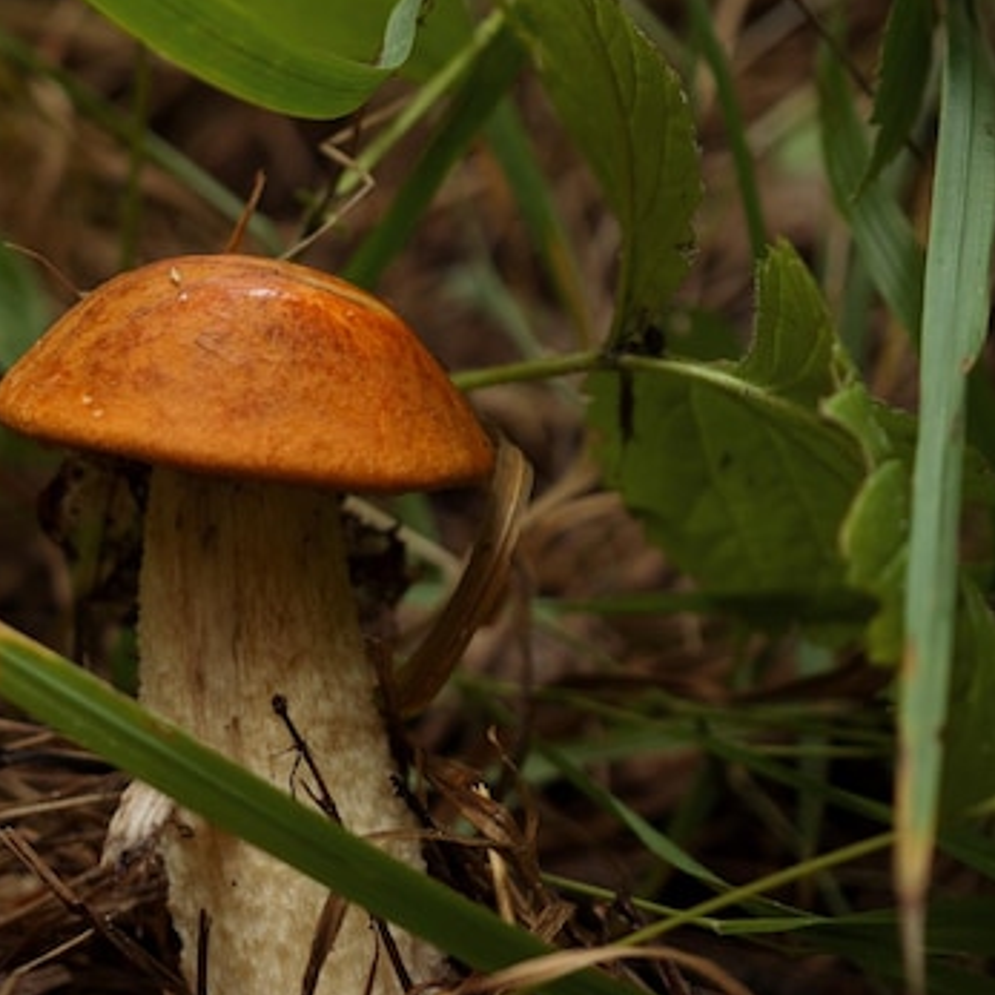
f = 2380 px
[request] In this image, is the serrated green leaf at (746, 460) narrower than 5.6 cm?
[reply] Yes
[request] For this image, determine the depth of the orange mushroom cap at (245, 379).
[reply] 29.4 cm
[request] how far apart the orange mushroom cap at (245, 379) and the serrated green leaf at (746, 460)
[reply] 8.8 cm
